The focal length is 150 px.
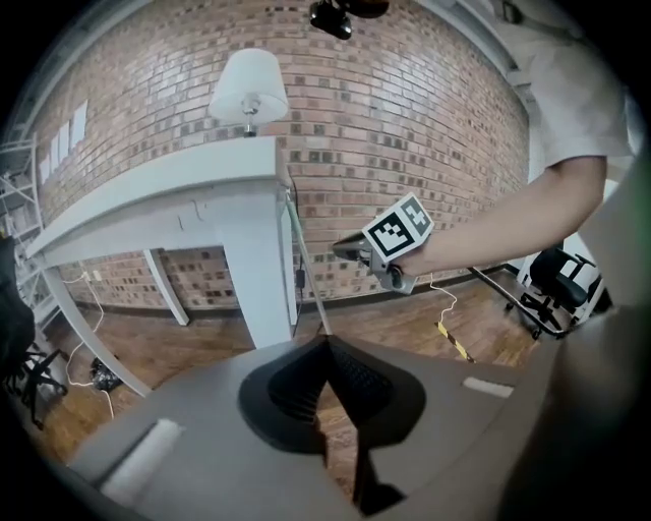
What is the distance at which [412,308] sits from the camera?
3.239 ft

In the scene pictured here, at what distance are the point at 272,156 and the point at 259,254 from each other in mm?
78

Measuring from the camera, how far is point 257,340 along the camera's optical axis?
0.571 ft

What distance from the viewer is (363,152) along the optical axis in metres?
0.618

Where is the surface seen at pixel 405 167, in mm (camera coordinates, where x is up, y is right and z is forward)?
(496, 428, 683)

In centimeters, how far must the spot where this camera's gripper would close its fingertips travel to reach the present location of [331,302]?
87.4

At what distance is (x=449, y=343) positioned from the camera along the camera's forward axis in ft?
2.285

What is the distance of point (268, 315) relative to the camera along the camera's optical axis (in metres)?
0.158

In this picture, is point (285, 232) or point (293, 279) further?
point (293, 279)

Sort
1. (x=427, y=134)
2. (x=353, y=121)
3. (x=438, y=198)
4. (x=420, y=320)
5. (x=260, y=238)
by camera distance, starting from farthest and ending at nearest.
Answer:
1. (x=420, y=320)
2. (x=438, y=198)
3. (x=427, y=134)
4. (x=353, y=121)
5. (x=260, y=238)

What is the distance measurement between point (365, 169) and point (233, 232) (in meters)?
0.737

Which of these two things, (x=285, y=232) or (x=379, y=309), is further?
(x=379, y=309)

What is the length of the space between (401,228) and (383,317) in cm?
88.9

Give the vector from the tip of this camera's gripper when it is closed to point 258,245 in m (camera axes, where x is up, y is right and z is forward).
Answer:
(0.066, -0.062, 0.012)

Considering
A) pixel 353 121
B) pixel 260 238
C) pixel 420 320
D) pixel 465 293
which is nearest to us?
pixel 260 238

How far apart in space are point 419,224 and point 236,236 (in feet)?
0.709

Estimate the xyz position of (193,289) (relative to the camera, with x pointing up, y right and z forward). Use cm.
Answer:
(-16.9, -76.9, 73.7)

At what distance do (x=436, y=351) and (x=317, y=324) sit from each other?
708 mm

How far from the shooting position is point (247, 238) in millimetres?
117

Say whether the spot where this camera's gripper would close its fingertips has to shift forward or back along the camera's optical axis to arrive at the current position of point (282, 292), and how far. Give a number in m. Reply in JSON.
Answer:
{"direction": "forward", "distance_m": 0.038}

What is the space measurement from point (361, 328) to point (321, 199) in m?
0.744

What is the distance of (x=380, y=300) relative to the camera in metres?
1.053

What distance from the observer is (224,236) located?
0.112 metres

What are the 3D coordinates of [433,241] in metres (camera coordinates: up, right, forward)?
(0.028, 0.156, 0.190)

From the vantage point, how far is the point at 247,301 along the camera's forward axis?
14.4cm

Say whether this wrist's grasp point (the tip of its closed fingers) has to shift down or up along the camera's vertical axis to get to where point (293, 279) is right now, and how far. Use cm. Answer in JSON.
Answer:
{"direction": "down", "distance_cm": 3.7}

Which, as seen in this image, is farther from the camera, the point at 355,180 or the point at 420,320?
the point at 420,320
